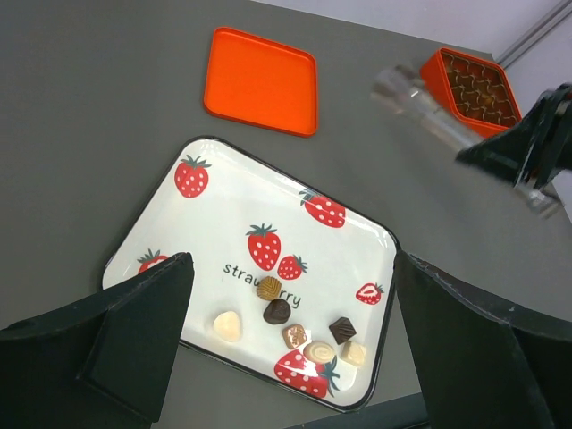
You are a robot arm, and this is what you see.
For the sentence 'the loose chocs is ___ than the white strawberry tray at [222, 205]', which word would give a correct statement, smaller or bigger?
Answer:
smaller
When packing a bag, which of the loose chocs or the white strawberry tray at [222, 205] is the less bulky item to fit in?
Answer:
the loose chocs
